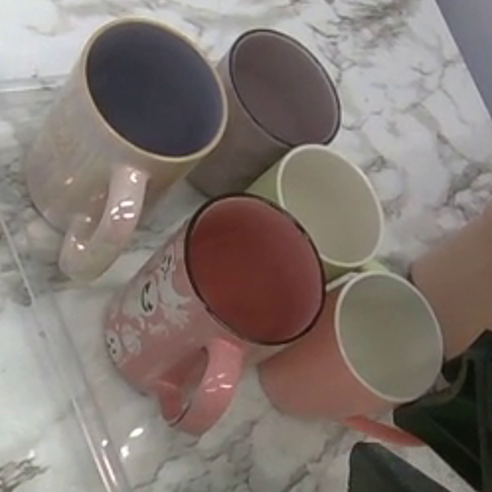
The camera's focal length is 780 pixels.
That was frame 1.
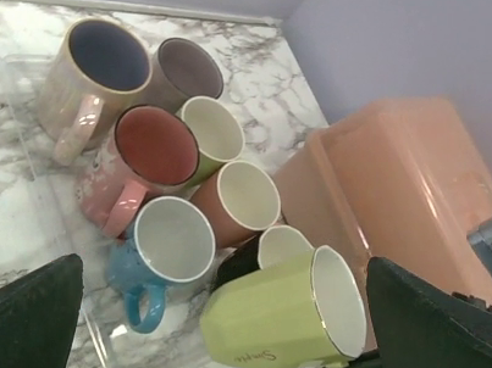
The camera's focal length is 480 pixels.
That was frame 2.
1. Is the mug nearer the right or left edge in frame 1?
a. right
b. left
b
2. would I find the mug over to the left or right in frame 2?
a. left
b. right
a
